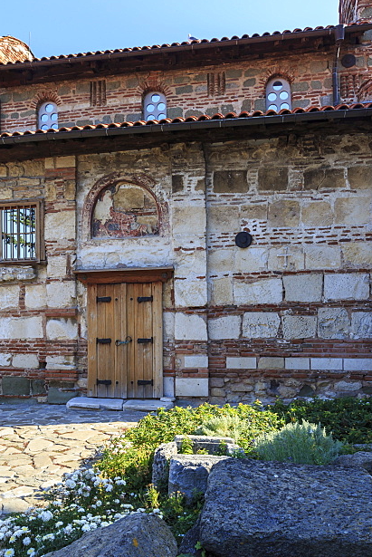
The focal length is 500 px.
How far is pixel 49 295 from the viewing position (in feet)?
29.9

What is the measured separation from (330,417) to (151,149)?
568 centimetres

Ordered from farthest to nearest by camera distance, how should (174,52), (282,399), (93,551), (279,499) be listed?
(174,52)
(282,399)
(279,499)
(93,551)

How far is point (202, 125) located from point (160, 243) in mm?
2087

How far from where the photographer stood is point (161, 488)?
12.8 ft

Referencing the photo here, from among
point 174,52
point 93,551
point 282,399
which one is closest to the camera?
point 93,551

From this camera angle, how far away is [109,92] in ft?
39.8

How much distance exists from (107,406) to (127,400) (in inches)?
15.5

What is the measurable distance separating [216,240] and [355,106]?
2998 millimetres

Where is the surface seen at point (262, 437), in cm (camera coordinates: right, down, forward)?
(65, 134, 412)

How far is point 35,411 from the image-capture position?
26.9 feet

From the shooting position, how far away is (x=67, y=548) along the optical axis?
211 centimetres

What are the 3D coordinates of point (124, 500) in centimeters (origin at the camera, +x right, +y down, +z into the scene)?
(-49, 178, 383)

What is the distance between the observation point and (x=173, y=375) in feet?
28.5

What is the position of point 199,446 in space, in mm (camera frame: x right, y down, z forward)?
(116, 1444, 4165)

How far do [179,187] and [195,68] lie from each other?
14.2ft

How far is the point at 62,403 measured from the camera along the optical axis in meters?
8.86

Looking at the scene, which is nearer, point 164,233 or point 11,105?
point 164,233

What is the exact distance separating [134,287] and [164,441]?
4.31m

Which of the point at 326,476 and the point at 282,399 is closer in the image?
the point at 326,476

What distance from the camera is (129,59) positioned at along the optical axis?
11.8m

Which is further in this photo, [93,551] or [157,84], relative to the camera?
[157,84]

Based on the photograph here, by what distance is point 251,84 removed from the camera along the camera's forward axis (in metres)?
11.8
